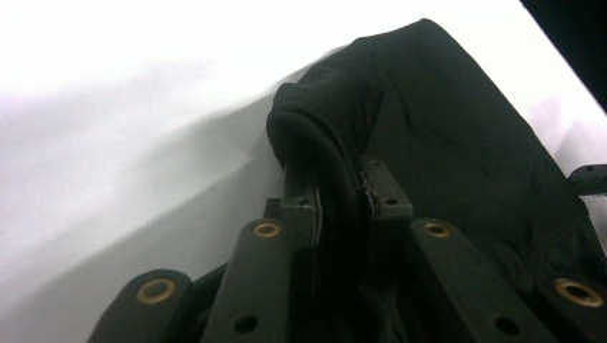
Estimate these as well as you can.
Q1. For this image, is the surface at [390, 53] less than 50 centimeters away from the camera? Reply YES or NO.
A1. YES

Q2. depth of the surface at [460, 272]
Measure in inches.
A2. I'd say 2.3 inches.

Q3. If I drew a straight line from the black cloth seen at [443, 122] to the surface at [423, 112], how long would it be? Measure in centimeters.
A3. I'd say 1.7 centimeters.

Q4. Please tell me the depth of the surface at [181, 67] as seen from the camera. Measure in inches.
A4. I'd say 5.3 inches.

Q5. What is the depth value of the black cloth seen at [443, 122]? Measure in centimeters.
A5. It's about 20.5 centimeters away.

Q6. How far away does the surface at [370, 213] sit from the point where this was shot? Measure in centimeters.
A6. Approximately 8.1 centimeters.

